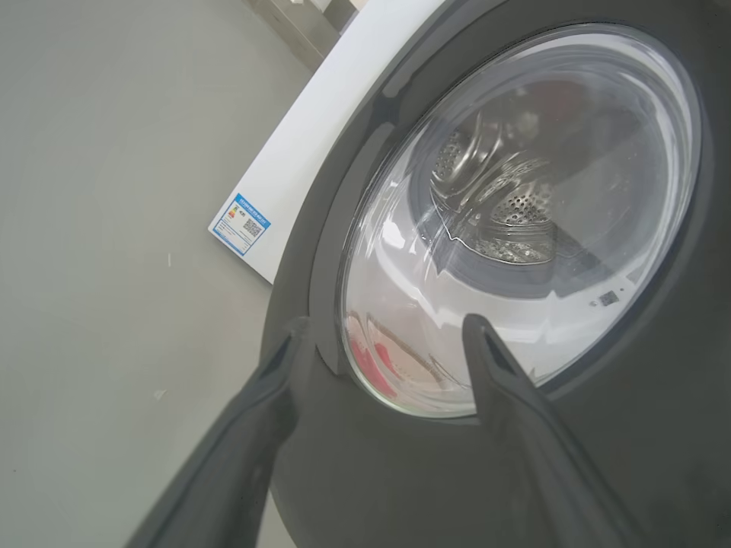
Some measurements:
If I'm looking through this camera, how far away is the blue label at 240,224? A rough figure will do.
67 centimeters.
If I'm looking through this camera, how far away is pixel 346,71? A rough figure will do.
47 centimeters.
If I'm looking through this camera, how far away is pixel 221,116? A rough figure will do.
90 centimeters.
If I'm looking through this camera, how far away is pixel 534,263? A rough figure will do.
58 centimeters.
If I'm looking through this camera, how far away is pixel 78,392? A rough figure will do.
49 centimeters.
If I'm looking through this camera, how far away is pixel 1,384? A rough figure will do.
45 centimeters.
